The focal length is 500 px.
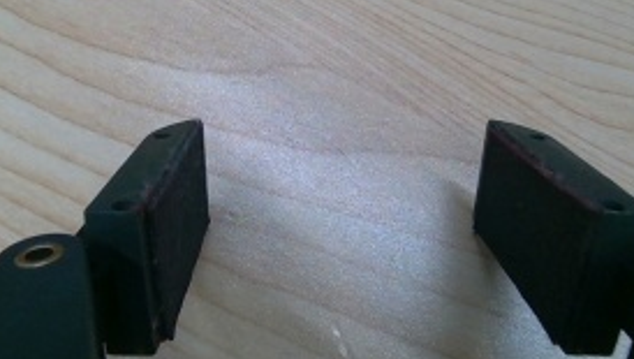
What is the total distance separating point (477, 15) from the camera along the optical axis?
0.463 feet

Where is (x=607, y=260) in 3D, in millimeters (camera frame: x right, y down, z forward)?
(39, 11, 69)

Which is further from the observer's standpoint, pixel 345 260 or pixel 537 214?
pixel 345 260

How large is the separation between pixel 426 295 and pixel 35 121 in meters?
0.103

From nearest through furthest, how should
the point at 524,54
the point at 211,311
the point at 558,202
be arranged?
the point at 558,202 < the point at 211,311 < the point at 524,54

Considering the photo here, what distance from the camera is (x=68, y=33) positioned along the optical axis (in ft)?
0.441

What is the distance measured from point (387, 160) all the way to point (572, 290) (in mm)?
57

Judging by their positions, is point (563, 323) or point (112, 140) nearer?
point (563, 323)

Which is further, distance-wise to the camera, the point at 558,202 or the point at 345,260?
the point at 345,260

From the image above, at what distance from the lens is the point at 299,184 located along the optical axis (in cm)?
12.0

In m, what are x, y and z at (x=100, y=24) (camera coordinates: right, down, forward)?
(-0.061, -0.043, 0.136)

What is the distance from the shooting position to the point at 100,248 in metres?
0.066

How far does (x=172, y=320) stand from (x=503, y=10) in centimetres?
12.2

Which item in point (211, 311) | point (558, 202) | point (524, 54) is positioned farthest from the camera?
point (524, 54)

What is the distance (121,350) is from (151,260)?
14 mm

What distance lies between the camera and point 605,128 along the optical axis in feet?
0.420

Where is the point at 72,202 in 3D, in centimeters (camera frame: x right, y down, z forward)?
(-5.7, 0.5, 11.6)

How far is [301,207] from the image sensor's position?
0.118 metres

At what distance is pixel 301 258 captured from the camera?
0.113m

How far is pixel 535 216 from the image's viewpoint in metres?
0.080

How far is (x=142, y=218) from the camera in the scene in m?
0.065

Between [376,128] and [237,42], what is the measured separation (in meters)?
0.045

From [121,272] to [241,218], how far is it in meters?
0.050
